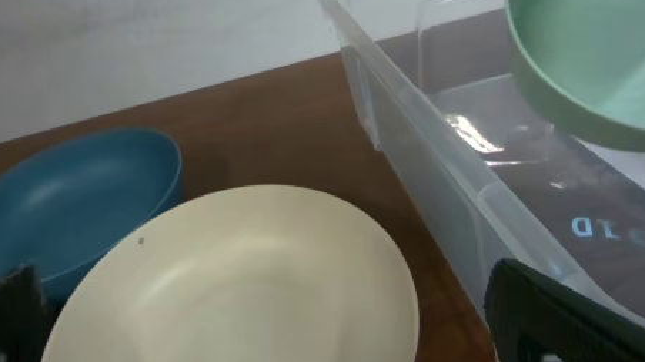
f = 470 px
**On the image's horizontal axis, does the round cream shallow bowl at column 256, row 287 fall left or right of the container at column 560, row 203?
[A] right
[B] left**
[B]

**Could you check whether the mint green bowl at column 620, row 36 is right or left of the gripper in this image?
[A] left
[B] right**
[B]

**moving the gripper 0.3 metres forward: do the fingertips end up short of the round cream shallow bowl at column 256, row 287?
[A] No
[B] Yes**
[A]

**Which vertical direction in the image takes the gripper away from the mint green bowl at column 620, row 36, down or up?
[A] down
[B] up**
[A]

